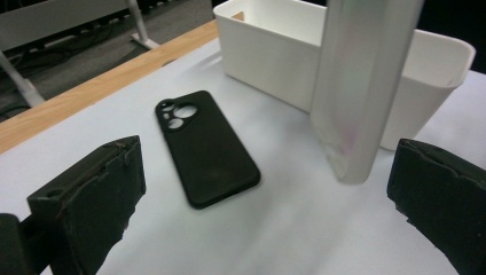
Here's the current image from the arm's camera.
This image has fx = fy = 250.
Can I get the width of the black phone case? I need it in millimetres. A rough figure will do. Digits only. 75
Guess how far the white bin at (x=271, y=41) is from the lens. I need it in millimetres. A rough figure will do. Digits only. 282
